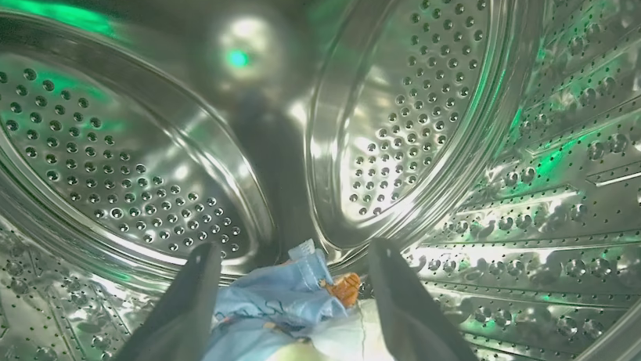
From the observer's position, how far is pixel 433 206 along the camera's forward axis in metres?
0.389

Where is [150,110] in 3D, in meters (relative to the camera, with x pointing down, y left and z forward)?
(-0.061, 0.150, 0.336)

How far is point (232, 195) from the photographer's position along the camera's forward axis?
0.364 m

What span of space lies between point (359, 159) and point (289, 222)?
92 mm

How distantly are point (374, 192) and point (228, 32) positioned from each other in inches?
7.81

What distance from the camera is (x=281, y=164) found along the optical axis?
361 millimetres

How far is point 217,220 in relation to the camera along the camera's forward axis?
36.4 cm

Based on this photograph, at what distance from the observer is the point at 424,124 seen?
367 millimetres

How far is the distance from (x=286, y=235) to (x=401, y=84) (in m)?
0.178

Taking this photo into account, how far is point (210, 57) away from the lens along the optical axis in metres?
0.325

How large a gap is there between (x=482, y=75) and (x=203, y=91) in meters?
0.248

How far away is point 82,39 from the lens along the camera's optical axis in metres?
0.306

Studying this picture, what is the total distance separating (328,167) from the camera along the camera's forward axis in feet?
1.217

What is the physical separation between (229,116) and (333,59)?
10.4cm

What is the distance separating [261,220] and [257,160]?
0.058m

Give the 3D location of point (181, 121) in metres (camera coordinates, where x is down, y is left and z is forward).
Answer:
(-0.052, 0.125, 0.342)

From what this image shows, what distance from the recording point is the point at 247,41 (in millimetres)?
325

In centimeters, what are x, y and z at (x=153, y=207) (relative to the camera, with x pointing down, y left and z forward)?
(2.6, 15.7, 35.1)
